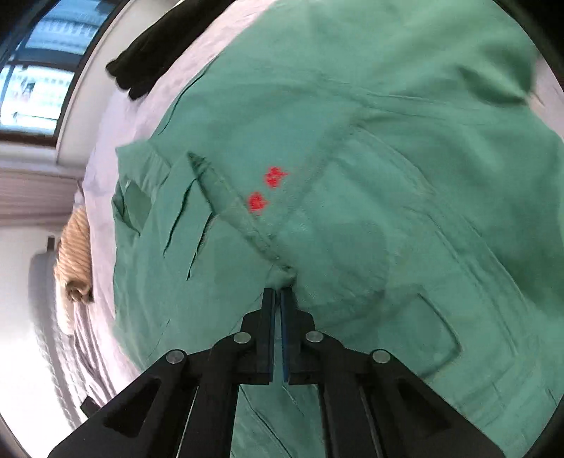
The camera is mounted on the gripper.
**Find the distance between the spot at pixel column 382, row 283 and the camera.
A) 0.07 meters
B) 0.10 meters**
B

**Find the distance between the spot at pixel column 279, row 110 and the camera.
A) 1.37 meters
B) 0.29 meters
C) 0.63 meters
D) 0.13 meters**
D

**Find the distance between the spot at pixel column 243, row 93 and the camera.
A) 0.32 meters
B) 0.15 meters**
B

**Find the distance between the spot at pixel column 333, row 262 and the camera.
A) 0.11 meters
B) 0.07 meters**
A

**Find the distance between the spot at pixel column 216, row 279 and the camera.
A) 0.08 meters
B) 0.03 meters
C) 0.15 meters
D) 0.05 meters**
C

**Find the distance between the spot at pixel column 422, row 334 and the camera.
A) 0.20 meters
B) 0.13 meters
C) 0.08 meters**
C

**depth from camera for the spot at pixel column 143, row 167
A) 0.19 meters
B) 0.11 meters
C) 0.06 meters**
A

**Distance, the spot at pixel column 216, row 279 to the spot at pixel column 243, row 93?
A) 0.15 meters
B) 0.07 meters**
A

